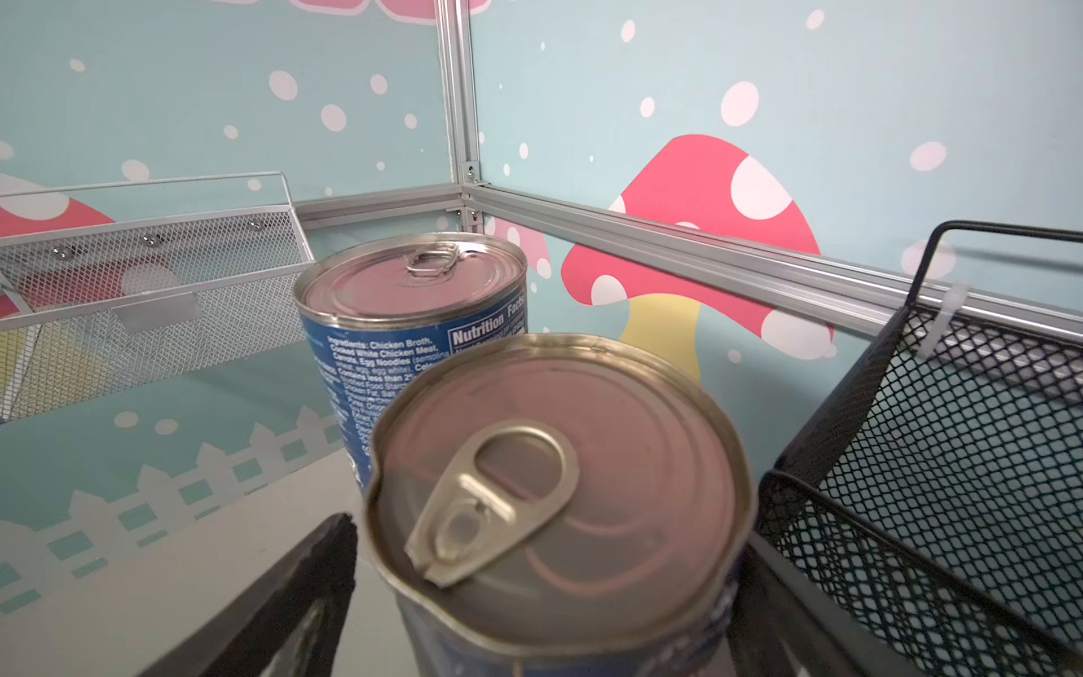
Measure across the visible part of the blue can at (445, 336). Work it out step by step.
Actual size ≈ 7.4 cm
Endpoints: (323, 381), (525, 308)
Size in the image = √((525 − 323)² + (381 − 308)²) = 215 px
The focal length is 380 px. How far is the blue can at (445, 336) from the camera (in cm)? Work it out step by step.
Distance from the camera = focal length × actual size / size in the image = 380 × 7.4 / 215 = 13.1 cm
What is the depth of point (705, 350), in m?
0.359
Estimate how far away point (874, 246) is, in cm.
24.4
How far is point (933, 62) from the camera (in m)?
0.205
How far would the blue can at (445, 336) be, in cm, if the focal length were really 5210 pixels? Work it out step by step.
Distance from the camera = focal length × actual size / size in the image = 5210 × 7.4 / 215 = 179.3 cm
